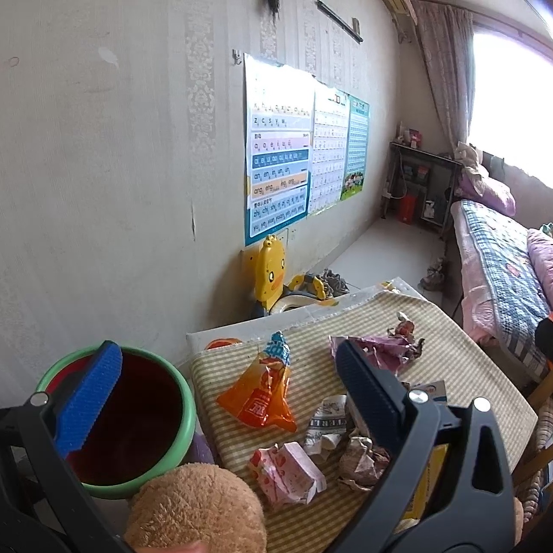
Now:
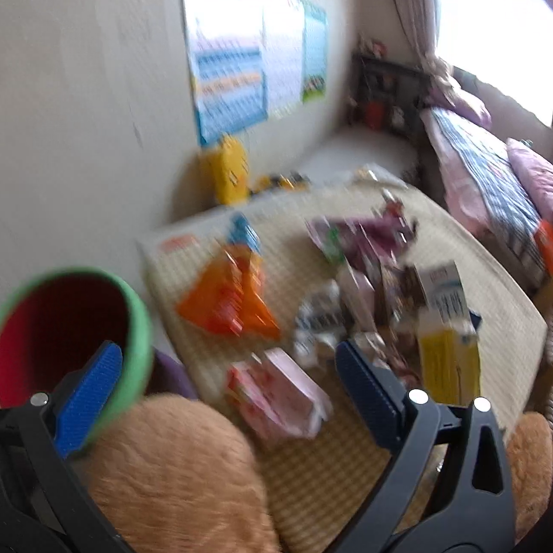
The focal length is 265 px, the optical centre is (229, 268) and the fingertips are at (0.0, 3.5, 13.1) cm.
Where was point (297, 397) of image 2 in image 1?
[301, 475]
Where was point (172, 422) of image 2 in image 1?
[210, 481]
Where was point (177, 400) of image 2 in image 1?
[215, 468]
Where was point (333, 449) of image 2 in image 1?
[322, 515]
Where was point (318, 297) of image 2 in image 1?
[329, 404]
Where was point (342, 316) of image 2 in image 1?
[346, 421]
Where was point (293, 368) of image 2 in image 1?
[302, 455]
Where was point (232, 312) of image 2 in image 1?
[262, 409]
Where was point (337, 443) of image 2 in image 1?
[326, 512]
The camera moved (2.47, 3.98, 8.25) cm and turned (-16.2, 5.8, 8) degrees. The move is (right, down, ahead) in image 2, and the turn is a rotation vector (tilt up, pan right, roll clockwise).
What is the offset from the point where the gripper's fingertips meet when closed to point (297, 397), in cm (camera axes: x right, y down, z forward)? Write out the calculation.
In image 1: (301, 475)
Lens distortion: too large to triangulate
Depth ≈ 18.6 cm
Right of the camera ≈ 5.3 cm
Down from the camera ≈ 10.2 cm
From the fingertips = (right, down, depth) - fingertips = (5.3, 10.2, 18.6) - (0.0, 3.5, 13.1) = (5.3, 6.7, 5.5) cm
Between the fingers? no
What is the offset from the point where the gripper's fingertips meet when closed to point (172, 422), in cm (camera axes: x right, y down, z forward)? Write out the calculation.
In image 1: (210, 481)
Lens distortion: too large to triangulate
Depth ≈ 15.4 cm
Right of the camera ≈ -3.8 cm
Down from the camera ≈ 10.5 cm
From the fingertips = (right, down, depth) - fingertips = (-3.8, 10.5, 15.4) - (0.0, 3.5, 13.1) = (-3.8, 7.0, 2.3) cm
Between the fingers? no
